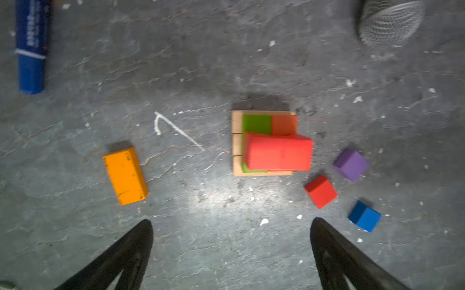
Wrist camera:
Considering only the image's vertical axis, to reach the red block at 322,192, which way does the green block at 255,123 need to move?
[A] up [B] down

[B] down

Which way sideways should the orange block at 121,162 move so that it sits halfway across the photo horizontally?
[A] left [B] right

[B] right

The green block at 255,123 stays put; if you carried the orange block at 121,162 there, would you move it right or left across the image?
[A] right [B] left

[A] right

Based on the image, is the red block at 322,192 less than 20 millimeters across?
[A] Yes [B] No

[B] No

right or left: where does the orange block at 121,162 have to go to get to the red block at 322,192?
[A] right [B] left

[A] right

